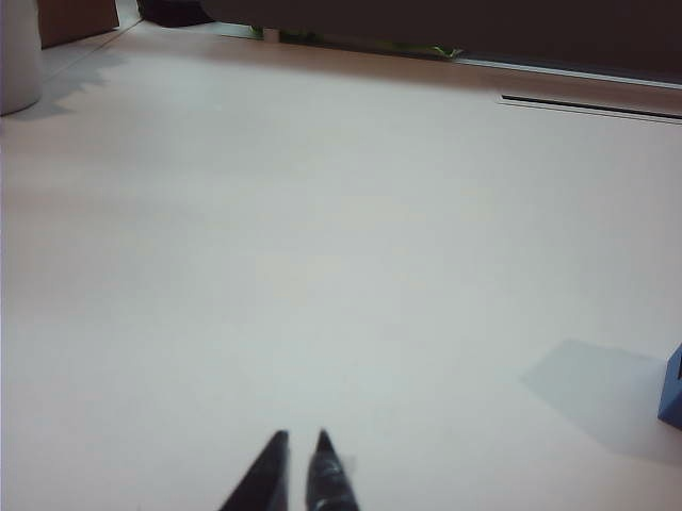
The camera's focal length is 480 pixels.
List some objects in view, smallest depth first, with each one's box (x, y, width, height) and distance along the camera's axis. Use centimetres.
white plant pot: [0, 0, 42, 115], 46.5 cm
black object: [201, 0, 481, 82], 70.3 cm

